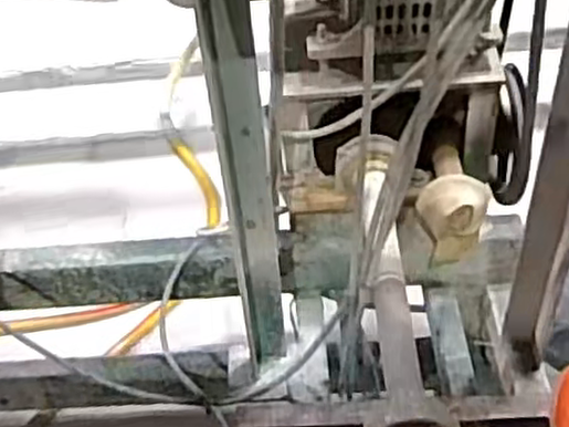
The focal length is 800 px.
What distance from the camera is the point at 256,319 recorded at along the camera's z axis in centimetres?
106.4

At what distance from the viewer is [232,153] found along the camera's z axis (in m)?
0.878

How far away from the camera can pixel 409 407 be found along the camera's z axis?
0.779 metres

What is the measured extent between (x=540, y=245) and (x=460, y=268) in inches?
6.91

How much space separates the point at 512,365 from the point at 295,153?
41.6 cm

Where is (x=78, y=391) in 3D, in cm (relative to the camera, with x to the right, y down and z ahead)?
(-34.7, 30.0, 131.8)

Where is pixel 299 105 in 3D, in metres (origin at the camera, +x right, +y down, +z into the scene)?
(0.019, -0.139, 1.059)

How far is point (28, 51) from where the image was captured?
2351 millimetres

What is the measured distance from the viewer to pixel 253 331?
1087 mm

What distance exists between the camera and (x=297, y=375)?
1.104 meters

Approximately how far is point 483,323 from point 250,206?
506 millimetres

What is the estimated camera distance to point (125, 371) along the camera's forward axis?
52.26 inches

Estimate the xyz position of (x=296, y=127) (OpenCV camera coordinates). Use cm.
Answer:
(1.5, -11.1, 107.2)

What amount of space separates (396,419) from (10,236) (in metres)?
1.353

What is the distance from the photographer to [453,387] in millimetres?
1091

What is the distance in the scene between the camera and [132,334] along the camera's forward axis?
1534 mm
